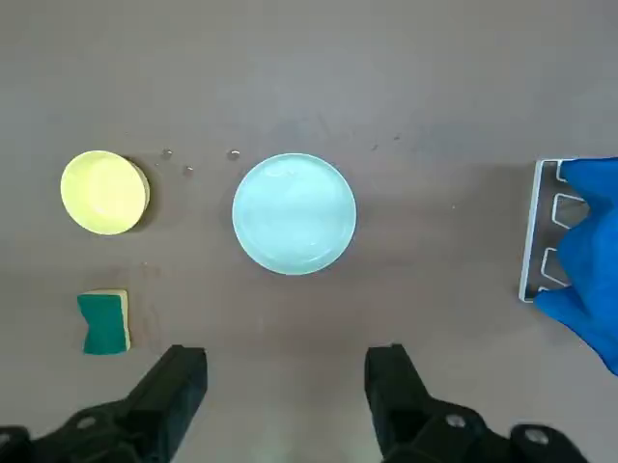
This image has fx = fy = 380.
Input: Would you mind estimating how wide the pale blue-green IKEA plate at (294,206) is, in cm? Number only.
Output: 18.5
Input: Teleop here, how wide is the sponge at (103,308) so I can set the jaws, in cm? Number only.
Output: 6.3
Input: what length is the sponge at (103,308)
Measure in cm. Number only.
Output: 10.8
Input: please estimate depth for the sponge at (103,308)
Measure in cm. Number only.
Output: 58.4
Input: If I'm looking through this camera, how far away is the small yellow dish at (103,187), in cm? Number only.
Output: 55.9
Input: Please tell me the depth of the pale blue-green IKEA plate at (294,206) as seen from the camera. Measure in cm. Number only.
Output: 57.0
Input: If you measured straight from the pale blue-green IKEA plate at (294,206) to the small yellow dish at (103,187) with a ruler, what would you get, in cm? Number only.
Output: 28.9
